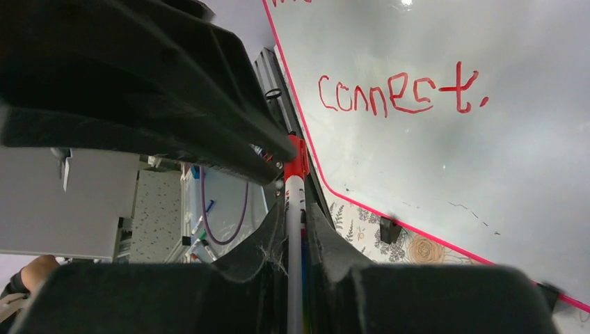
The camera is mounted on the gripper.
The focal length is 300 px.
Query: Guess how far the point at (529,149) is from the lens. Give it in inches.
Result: 7 inches.
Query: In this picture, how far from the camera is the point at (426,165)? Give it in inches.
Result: 10 inches.
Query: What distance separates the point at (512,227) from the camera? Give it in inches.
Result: 8 inches.
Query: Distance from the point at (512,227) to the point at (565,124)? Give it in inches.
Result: 3 inches.
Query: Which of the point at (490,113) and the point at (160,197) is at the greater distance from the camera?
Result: The point at (160,197).
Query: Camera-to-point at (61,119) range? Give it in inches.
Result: 5 inches.
